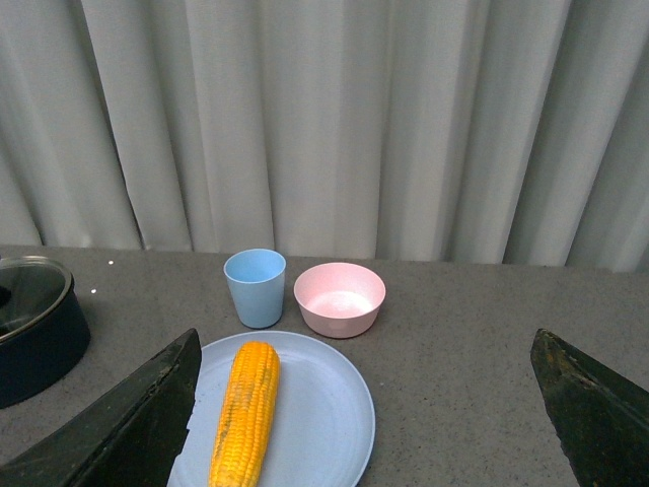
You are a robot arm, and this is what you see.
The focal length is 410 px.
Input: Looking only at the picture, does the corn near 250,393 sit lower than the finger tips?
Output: yes
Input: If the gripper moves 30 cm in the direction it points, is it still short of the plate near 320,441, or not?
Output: no
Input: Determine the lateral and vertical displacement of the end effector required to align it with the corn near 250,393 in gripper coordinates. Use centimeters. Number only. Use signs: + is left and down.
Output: (+7.9, +24.0)
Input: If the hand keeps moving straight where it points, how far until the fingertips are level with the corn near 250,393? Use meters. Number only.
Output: 0.186
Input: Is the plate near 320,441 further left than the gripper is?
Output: yes
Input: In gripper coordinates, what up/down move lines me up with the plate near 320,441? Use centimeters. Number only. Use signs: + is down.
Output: +28.4
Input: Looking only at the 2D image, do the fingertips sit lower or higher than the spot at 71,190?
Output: lower
